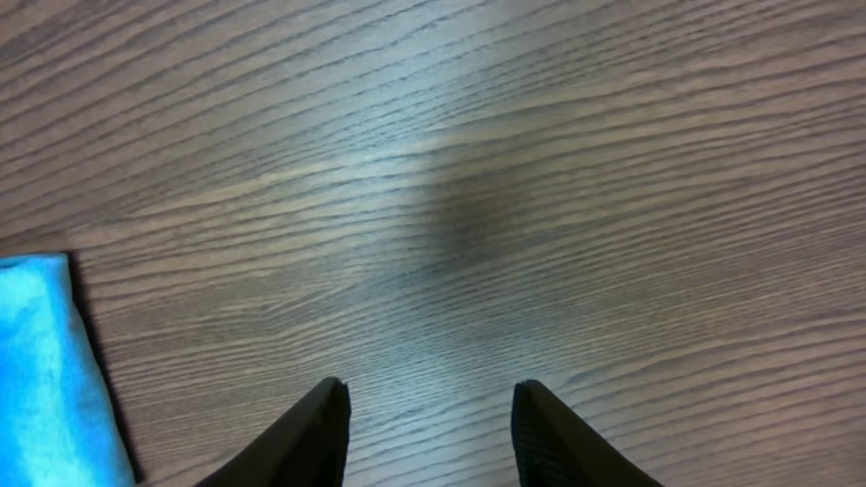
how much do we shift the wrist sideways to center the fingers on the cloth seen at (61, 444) 0.226 m left or so.
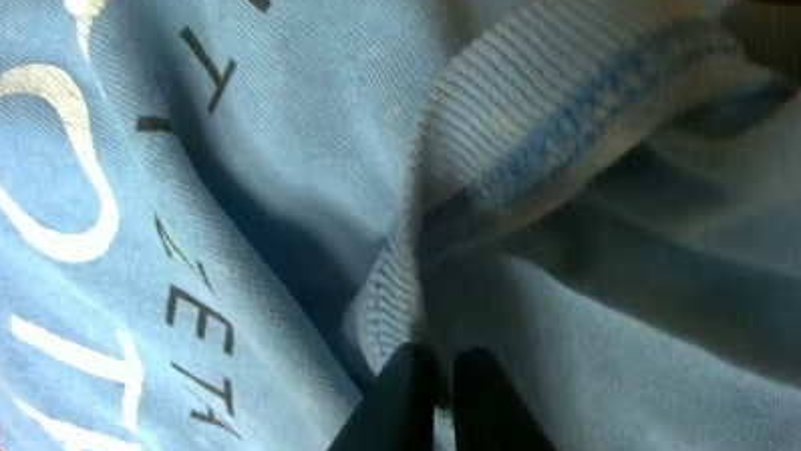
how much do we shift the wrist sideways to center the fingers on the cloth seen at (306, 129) 0.022 m left or so.
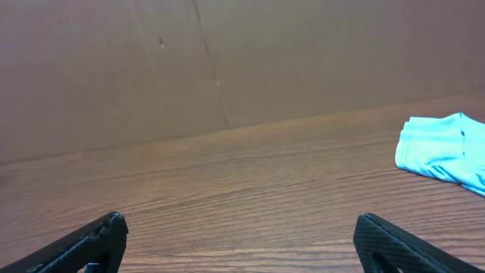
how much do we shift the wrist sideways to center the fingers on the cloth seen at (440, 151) 0.306 m right or so.
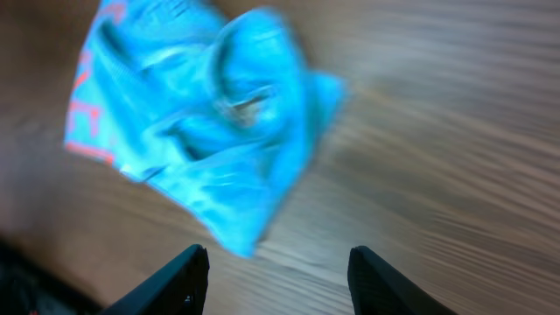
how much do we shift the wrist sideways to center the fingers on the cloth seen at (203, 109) 0.064 m left or so.
